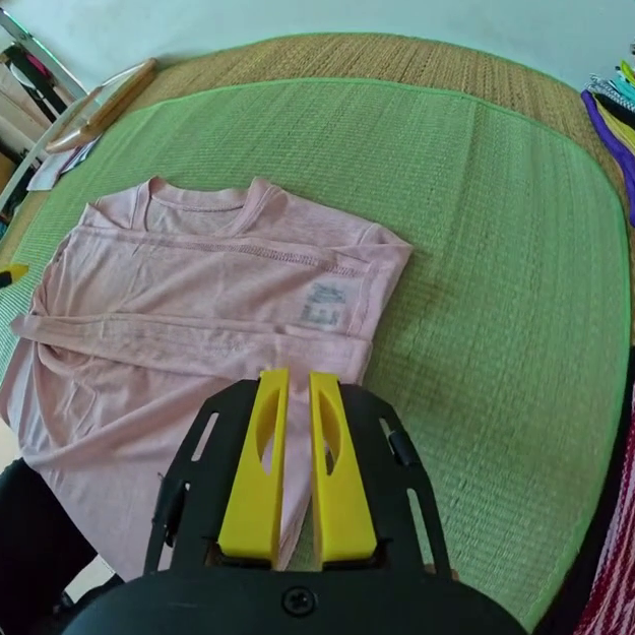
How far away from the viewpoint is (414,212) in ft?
1.242

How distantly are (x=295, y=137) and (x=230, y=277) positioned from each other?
1.037 feet

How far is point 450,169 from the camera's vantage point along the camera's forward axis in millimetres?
393

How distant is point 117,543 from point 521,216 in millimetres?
762

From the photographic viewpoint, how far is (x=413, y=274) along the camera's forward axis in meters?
0.343

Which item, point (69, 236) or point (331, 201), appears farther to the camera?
point (69, 236)

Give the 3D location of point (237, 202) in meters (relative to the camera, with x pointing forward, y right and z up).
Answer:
(0.453, -0.128, 0.194)

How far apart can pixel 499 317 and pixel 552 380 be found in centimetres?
9.8

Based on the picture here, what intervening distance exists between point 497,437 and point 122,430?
19.13 inches

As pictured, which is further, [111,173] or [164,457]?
[111,173]

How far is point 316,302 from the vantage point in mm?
350

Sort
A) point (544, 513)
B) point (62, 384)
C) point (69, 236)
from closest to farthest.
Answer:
point (544, 513) < point (62, 384) < point (69, 236)

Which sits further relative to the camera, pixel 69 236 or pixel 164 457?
pixel 69 236

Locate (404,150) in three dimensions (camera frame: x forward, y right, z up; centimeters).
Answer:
(43.2, 14.3, 28.0)

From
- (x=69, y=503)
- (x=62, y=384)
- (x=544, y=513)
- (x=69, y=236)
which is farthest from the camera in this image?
(x=69, y=236)

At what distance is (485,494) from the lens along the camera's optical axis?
0.769ft

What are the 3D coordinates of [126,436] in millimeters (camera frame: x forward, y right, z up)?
(323, -272, -155)

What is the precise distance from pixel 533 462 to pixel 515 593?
0.529ft

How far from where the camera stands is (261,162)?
0.491 meters

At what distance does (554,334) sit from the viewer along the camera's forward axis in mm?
282

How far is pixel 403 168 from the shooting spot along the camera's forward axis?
41.6 centimetres

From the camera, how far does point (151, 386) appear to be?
35.2 centimetres

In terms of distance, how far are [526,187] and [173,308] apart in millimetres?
573
